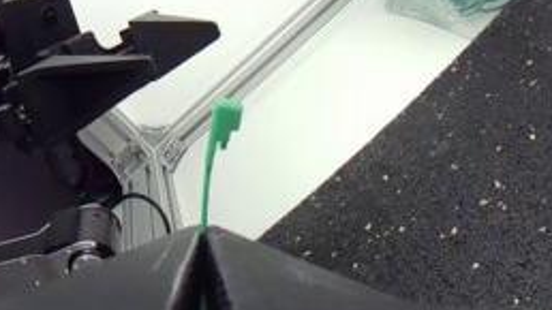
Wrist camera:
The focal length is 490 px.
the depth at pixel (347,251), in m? 0.42
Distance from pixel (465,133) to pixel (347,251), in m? 0.15
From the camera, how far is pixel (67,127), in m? 0.29
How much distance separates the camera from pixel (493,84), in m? 0.43
